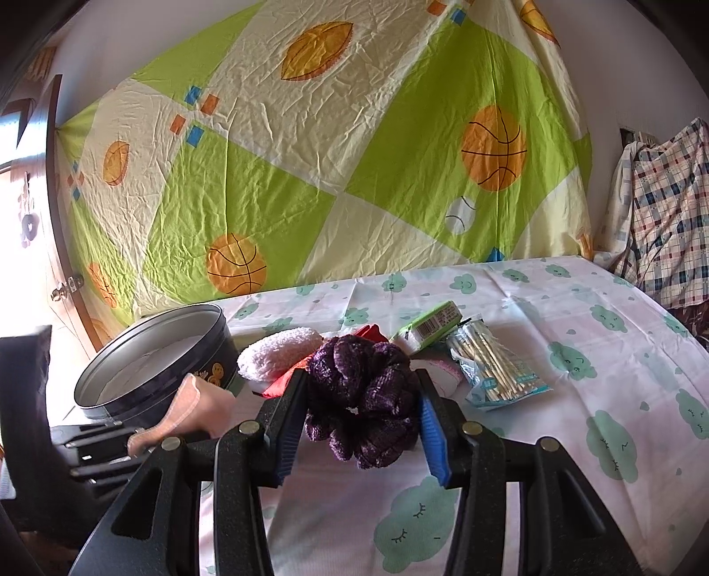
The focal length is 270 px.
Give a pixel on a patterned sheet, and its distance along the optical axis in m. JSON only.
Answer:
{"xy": [333, 155], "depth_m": 0.415}

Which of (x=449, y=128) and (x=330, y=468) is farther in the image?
(x=449, y=128)

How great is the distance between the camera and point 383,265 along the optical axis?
52.5 cm

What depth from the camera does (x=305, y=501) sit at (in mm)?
149

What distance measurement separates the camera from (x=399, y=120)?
1.250ft

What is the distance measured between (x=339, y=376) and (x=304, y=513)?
0.387ft

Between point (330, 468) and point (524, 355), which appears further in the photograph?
point (524, 355)

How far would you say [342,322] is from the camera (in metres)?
0.380

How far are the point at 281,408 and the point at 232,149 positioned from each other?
0.505 meters

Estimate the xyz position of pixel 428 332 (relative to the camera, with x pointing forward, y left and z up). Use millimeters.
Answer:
(247, -66, -25)

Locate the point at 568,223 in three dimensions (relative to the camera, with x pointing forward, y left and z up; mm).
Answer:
(385, -400, 155)

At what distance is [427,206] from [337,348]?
1.388 ft

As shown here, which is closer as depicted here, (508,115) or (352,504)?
(352,504)

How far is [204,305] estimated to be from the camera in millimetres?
392

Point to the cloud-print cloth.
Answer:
[598, 355]

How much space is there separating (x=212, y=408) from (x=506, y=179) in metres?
0.540

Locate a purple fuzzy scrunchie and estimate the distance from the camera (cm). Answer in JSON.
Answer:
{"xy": [364, 399], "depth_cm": 10.2}

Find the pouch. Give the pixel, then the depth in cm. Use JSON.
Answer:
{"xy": [200, 406], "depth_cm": 15.8}

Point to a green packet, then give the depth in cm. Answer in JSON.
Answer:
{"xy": [430, 326], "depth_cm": 25.1}

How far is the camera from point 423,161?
1.395 ft

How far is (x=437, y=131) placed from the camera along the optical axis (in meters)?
0.395

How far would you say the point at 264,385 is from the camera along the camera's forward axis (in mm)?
215
